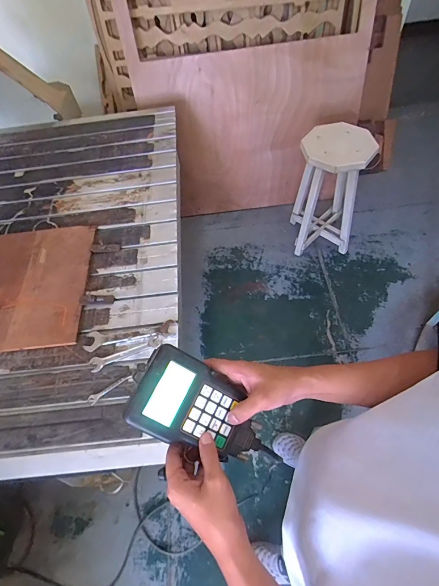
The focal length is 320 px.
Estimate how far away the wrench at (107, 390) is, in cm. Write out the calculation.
Opposite edges: (88, 402), (132, 376)
Actual span parallel to the image plane ≈ 13.0 cm
Apparent span = sqrt((132 - 88)^2 + (402 - 376)^2) = 51 px
Depth = focal length * actual span / apparent span = 320 * 13.0 / 51 = 81.6 cm
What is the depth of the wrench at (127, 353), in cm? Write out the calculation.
Opposite edges: (92, 365), (164, 336)
Actual span parallel to the image plane ≈ 20.9 cm
Apparent span = sqrt((164 - 92)^2 + (365 - 336)^2) = 78 px
Depth = focal length * actual span / apparent span = 320 * 20.9 / 78 = 85.7 cm
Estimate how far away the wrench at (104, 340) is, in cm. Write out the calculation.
Opposite edges: (82, 346), (177, 326)
Actual span parallel to the image plane ≈ 26.9 cm
Apparent span = sqrt((177 - 82)^2 + (346 - 326)^2) = 97 px
Depth = focal length * actual span / apparent span = 320 * 26.9 / 97 = 88.7 cm
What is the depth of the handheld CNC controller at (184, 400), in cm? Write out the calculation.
Opposite edges: (137, 385), (260, 448)
Actual span parallel to the image plane ≈ 18.4 cm
Apparent span = sqrt((260 - 137)^2 + (448 - 385)^2) = 138 px
Depth = focal length * actual span / apparent span = 320 * 18.4 / 138 = 42.7 cm
